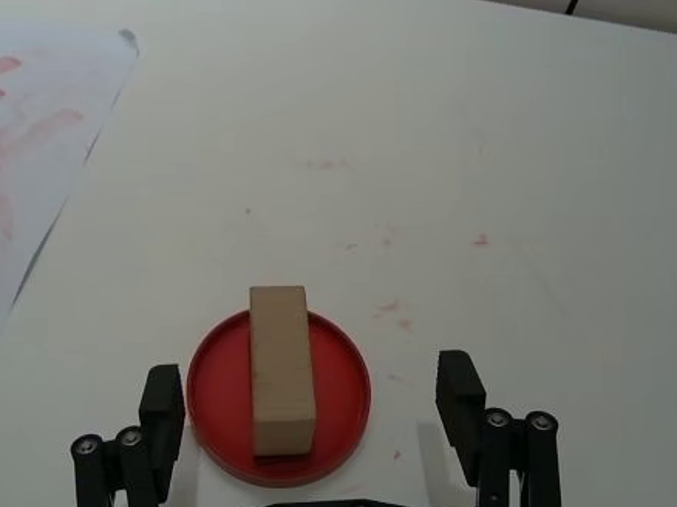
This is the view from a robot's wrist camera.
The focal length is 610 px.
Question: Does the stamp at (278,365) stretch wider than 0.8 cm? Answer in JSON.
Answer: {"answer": true}

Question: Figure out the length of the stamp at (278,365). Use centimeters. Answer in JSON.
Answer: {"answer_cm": 5}

